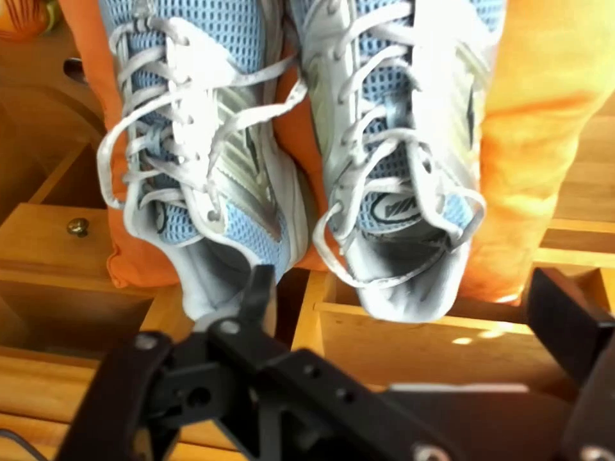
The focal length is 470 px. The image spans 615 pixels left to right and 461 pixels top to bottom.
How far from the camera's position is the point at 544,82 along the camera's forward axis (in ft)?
0.894

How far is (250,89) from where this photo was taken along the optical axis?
0.246 metres

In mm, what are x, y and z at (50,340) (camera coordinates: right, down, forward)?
(-311, 133, 570)

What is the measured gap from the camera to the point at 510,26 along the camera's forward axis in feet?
0.843

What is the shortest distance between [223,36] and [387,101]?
8.9cm

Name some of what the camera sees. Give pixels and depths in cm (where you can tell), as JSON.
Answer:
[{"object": "drawer", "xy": [39, 243], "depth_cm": 49.1}, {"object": "round knob", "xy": [77, 227], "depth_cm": 48.1}, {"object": "white laces", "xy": [394, 134]}, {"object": "orange pillow", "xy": [531, 153], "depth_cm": 30.3}]

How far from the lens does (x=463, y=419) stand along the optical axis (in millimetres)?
87

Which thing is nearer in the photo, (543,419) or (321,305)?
(543,419)

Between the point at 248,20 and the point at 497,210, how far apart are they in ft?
0.715

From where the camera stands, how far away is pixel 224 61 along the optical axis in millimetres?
231

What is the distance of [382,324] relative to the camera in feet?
1.410

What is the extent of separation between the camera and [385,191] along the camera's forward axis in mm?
213

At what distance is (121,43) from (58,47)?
392 millimetres

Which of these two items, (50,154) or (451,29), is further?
(50,154)

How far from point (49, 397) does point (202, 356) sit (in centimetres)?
29.4

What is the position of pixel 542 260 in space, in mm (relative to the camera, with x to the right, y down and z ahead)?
(227, 29, 451)

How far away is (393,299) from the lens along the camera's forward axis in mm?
277

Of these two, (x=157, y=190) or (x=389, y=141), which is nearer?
(x=389, y=141)
